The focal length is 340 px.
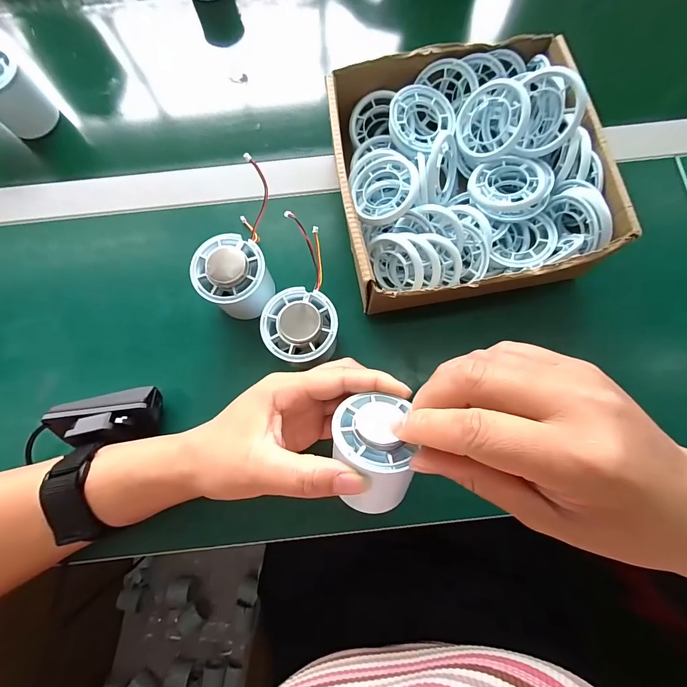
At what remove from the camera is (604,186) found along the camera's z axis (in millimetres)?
253

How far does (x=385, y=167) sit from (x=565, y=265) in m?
0.153

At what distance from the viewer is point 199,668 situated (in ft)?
2.739

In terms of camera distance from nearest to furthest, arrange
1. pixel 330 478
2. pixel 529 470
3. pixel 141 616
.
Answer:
1. pixel 529 470
2. pixel 330 478
3. pixel 141 616

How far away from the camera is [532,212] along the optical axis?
0.906 feet

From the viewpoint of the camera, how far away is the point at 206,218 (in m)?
0.325

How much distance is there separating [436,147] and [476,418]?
0.215 meters

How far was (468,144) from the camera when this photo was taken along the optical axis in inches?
11.64

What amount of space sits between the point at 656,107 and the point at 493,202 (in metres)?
0.723

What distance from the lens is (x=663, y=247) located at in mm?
337

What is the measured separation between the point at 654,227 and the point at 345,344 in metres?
0.331

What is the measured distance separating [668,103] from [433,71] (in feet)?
2.285

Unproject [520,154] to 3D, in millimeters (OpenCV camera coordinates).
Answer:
(145, -155, 283)

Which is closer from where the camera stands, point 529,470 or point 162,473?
point 529,470

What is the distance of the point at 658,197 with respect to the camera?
33.9 cm

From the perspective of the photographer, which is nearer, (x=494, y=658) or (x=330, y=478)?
(x=330, y=478)

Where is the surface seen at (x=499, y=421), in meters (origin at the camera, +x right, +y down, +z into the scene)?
(0.063, 0.031, 0.139)

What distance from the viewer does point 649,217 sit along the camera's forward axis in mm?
346

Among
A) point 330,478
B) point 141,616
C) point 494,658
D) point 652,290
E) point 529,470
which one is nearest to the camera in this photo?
point 529,470

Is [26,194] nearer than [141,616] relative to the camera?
Yes

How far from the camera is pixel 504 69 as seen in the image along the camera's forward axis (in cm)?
29.0

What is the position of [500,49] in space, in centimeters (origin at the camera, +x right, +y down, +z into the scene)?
(13.0, -24.4, 28.6)

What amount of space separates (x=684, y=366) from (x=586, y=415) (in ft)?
1.008
